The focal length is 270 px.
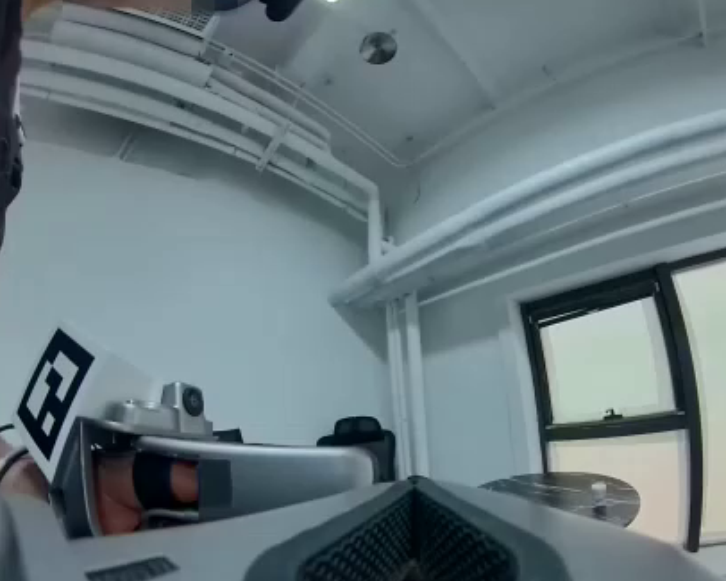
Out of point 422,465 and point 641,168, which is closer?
point 641,168

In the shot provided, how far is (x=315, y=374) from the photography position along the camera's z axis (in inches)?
68.30

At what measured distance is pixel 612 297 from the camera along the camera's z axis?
1.182 metres

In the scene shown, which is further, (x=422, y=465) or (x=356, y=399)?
(x=356, y=399)

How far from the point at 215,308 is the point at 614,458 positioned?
2.479 metres

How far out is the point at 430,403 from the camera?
1.723m

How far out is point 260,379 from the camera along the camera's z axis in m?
1.500

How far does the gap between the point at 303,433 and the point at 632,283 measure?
7.196 feet

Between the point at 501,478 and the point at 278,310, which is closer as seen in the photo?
the point at 501,478

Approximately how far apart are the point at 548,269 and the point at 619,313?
0.549m

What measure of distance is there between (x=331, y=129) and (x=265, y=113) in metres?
0.679

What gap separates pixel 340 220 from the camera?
2.398 m

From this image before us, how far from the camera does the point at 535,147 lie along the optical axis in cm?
147.5

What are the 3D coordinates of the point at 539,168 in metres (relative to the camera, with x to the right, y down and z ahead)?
(1.032, -0.799, 1.420)

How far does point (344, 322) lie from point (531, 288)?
133.1 cm

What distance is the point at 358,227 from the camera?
252.1cm

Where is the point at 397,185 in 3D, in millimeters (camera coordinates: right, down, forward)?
(293, -972, 2461)

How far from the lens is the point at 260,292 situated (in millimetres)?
1715

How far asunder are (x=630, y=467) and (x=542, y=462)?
54.5cm

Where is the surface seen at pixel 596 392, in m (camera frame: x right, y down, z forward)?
(1.381, 0.566, 1.159)

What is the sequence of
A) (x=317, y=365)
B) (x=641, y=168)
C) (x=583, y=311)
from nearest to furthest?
1. (x=641, y=168)
2. (x=583, y=311)
3. (x=317, y=365)

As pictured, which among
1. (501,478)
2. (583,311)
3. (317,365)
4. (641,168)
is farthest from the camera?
(317,365)

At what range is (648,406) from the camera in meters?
0.898
